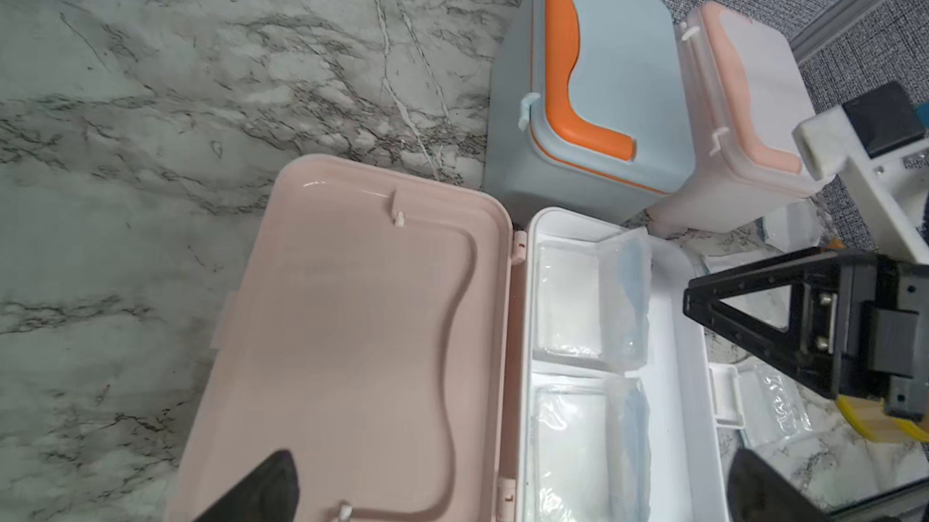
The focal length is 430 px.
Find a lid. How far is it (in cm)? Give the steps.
Pixel: (358, 359)
Endpoints: (221, 345), (499, 412)
Apparent span = sqrt((499 - 221)^2 + (412 - 345)^2) = 286 px
True span: about 16.2 cm
Distance from the camera = focal length * true span / apparent span = 430 * 16.2 / 286 = 24.4 cm
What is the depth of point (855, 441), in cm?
55.0
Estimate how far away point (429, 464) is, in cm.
25.0
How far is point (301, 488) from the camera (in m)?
0.226
